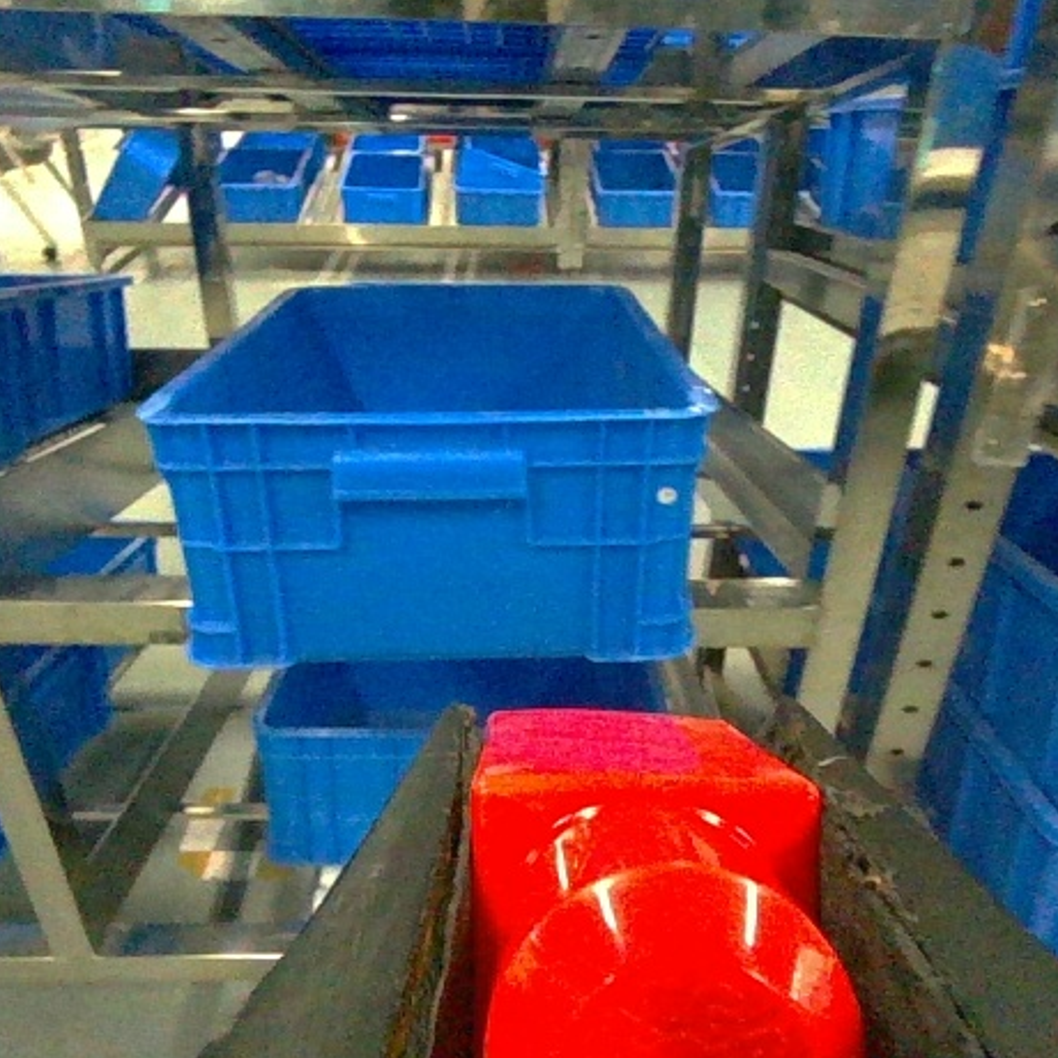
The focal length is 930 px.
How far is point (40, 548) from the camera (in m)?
0.800
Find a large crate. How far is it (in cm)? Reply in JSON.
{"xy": [435, 497], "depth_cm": 51.6}
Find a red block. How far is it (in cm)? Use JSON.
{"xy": [642, 875], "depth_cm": 7.0}
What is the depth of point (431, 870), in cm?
7.0
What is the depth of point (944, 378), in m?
0.671
